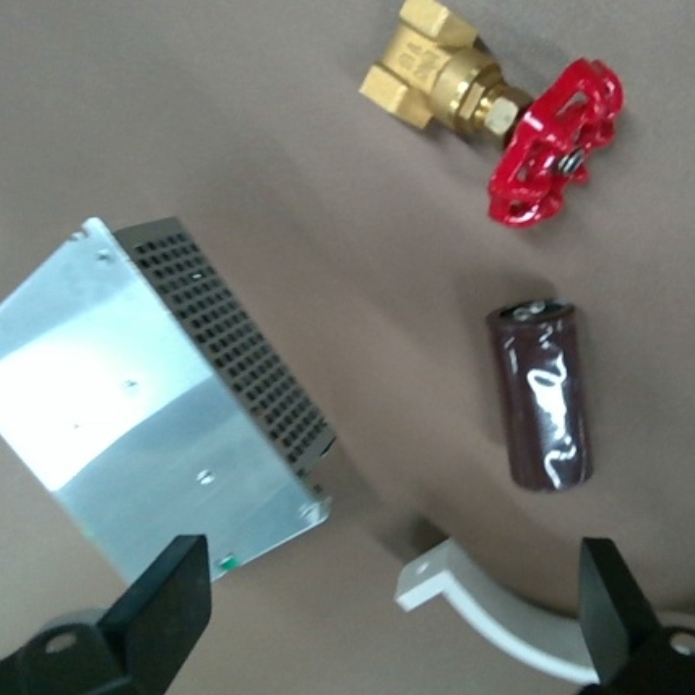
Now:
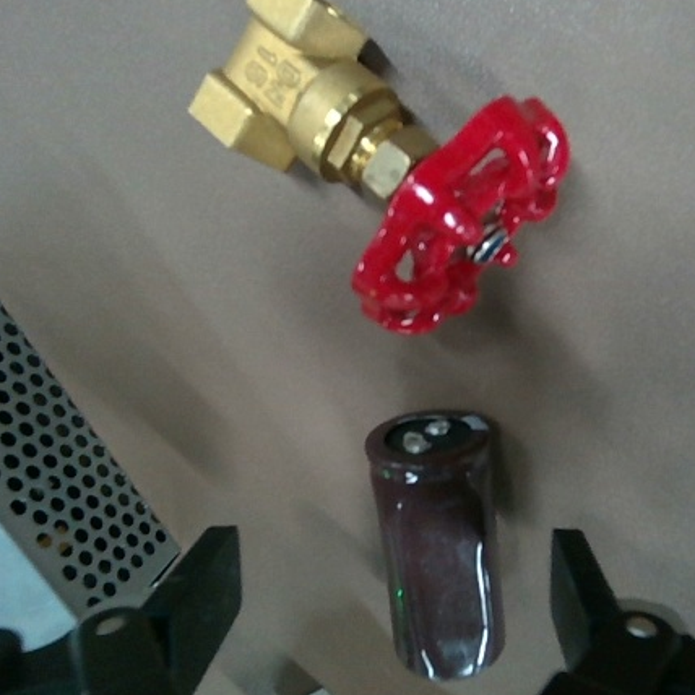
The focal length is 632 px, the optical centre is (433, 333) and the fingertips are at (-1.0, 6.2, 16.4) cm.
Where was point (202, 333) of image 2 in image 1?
[354, 258]
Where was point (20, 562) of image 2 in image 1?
[243, 422]
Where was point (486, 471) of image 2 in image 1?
[576, 332]
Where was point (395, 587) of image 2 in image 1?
[514, 420]
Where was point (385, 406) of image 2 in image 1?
[492, 301]
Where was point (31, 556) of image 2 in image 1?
[250, 417]
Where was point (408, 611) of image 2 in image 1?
[524, 435]
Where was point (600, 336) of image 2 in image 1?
[650, 232]
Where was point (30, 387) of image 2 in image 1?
[229, 310]
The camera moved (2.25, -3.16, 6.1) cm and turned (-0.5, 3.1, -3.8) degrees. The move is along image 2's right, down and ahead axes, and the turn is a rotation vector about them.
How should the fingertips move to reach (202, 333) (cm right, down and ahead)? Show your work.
In image 1: (354, 258)
Lens distortion: small
With the camera's turn undone = (354, 258) rotated by (0.5, -3.1, 3.8) degrees = (324, 246)
Shift in x = 324 − 202 = 122 px
Pixels from centre = 324 − 433 = -109 px
Depth = (focal length × move right − pixels from centre × move ahead) / shift = (632 × 2.25 − (-109) × 6.1) / 122 = (1422 − (-664.9)) / 122 = 2086.9 / 122 = 17.1 cm
Right of the camera = (x − centre x) × depth / focal length = (202 − 433) × 17.1 / 632 = -6.3 cm
Down from the camera = (y − centre y) × depth / focal length = (333 − 333) × 17.1 / 632 = 0.0 cm
Offset = (right, down, depth) − fingertips = (-6.3, 0.0, 17.1) − (-1.0, 6.2, 16.4) = (-5.3, -6.2, 0.7) cm
Between the fingers? no
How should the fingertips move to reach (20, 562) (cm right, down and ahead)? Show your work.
In image 1: (243, 422)
Lens distortion: small
With the camera's turn undone = (243, 422) rotated by (0.5, -3.1, 3.8) degrees = (200, 404)
Shift in x = 200 − 20 = 180 px
Pixels from centre = 200 − 433 = -233 px
Depth = (focal length × move right − pixels from centre × move ahead) / shift = (632 × 2.25 − (-233) × 6.1) / 180 = (1422 − (-1421.3)) / 180 = 2843.3 / 180 = 15.8 cm
Right of the camera ≈ -10.5 cm
Down from the camera ≈ 5.8 cm
Offset = (right, down, depth) − fingertips = (-10.5, 5.8, 15.8) − (-1.0, 6.2, 16.4) = (-9.5, -0.4, -0.6) cm
Between the fingers? no
